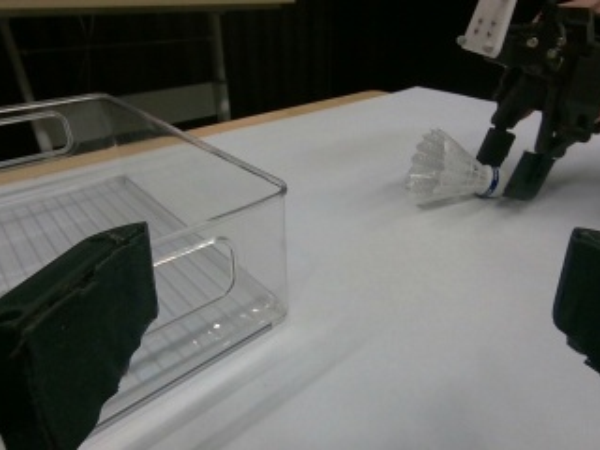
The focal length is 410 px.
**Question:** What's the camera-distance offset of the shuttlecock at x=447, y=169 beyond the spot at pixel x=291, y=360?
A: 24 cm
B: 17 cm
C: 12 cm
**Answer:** C

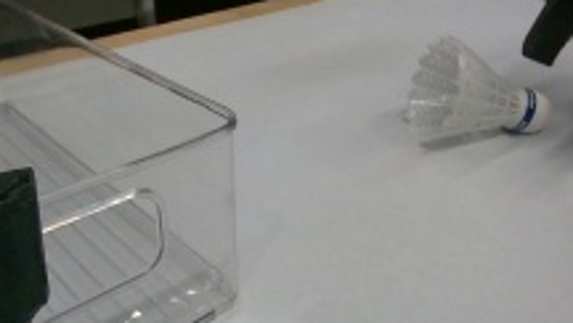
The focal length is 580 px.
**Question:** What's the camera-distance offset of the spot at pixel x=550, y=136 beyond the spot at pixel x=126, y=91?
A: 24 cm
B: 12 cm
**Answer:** B

